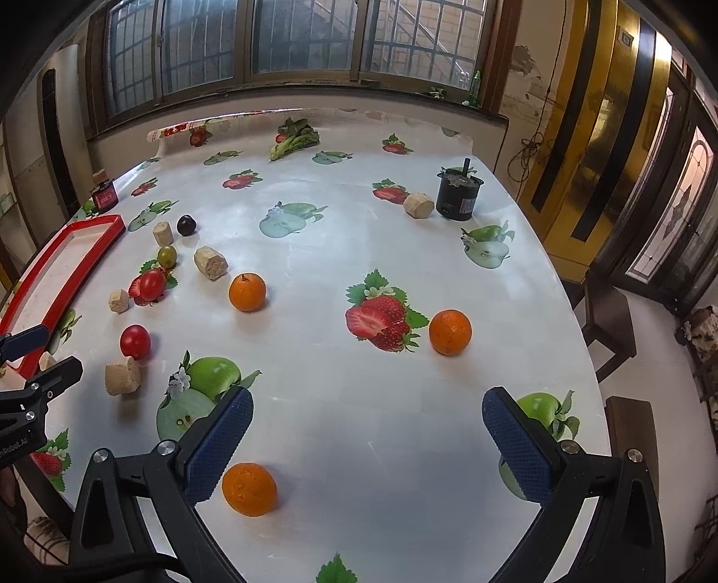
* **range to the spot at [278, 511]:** 13.5cm
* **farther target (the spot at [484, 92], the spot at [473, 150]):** The spot at [473, 150]
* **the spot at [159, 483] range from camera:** 4.4cm
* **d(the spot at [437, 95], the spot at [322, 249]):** 124.4cm
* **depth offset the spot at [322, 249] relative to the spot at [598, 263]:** -80.7cm
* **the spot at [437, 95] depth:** 99.8cm
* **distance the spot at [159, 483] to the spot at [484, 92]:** 152.1cm
